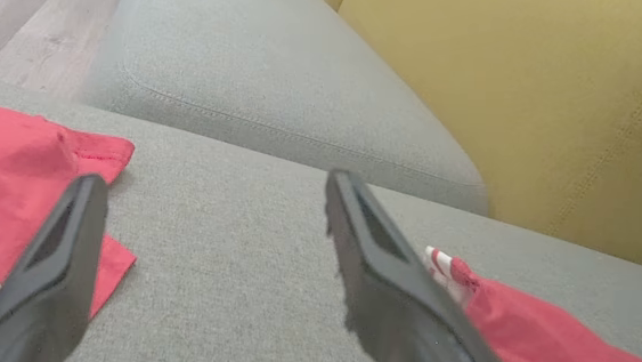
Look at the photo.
Q1. What distance separates point x=252, y=166 from the camera?
A1. 47.3 cm.

Q2. Along the viewing direction, how far away is point x=302, y=11?
A2. 124.0 cm.

Q3. Which is at less depth: point x=497, y=276 or point x=47, y=251?
A3. Point x=47, y=251.

Q4. Give me the range from the camera to point x=537, y=162.
A4. 82.5 cm.

Q5. Depth estimate for point x=409, y=11, please.
A5. 128.2 cm.

